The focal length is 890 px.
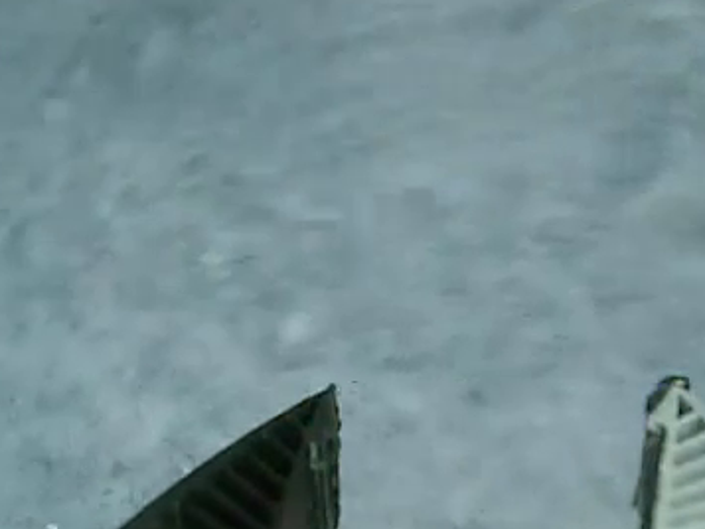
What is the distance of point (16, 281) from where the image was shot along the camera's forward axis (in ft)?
0.65

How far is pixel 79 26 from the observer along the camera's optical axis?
189 millimetres

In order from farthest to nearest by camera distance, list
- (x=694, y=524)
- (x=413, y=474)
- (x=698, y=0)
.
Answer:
(x=413, y=474) > (x=698, y=0) > (x=694, y=524)

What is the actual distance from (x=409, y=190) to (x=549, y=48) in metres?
0.04

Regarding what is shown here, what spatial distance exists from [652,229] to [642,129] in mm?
21

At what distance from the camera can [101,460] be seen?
205 millimetres

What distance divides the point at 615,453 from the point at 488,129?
0.08 metres

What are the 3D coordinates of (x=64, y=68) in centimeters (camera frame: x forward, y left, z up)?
(19.0, 6.0, 4.1)

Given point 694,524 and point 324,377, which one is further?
point 324,377

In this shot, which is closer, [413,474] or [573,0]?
[573,0]

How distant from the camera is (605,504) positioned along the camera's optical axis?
0.20 m

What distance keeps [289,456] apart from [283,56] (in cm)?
9.9

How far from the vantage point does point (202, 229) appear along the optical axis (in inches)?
7.62

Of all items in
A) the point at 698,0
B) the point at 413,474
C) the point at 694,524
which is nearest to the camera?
the point at 694,524

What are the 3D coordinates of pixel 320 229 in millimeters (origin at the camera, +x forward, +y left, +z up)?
(191, 7, 7)

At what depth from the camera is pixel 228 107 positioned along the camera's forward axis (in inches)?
7.43

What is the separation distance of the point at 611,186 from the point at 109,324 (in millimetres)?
113

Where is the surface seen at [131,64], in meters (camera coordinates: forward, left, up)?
(0.189, 0.046, 0.042)

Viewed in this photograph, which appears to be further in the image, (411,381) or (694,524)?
(411,381)

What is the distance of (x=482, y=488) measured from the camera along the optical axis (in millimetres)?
199

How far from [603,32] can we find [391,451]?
3.92 inches

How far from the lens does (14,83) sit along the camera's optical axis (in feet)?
0.63

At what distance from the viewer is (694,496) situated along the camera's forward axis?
9.7cm
